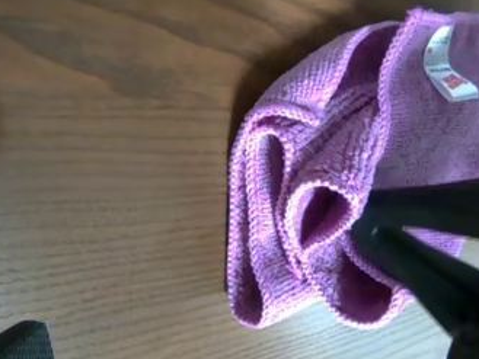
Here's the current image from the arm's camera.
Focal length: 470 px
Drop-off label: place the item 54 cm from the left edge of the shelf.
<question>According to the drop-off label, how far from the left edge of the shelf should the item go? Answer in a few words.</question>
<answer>54 cm</answer>
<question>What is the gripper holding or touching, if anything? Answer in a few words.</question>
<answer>A purple cloth</answer>
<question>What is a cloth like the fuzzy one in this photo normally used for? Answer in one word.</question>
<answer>Cleaning</answer>
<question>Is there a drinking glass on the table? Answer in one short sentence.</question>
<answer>No, there is no drinking glass in view.</answer>
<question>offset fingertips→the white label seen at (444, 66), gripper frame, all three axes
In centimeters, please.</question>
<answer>8.9 to the right, then 2.5 up, then 14.0 forward</answer>
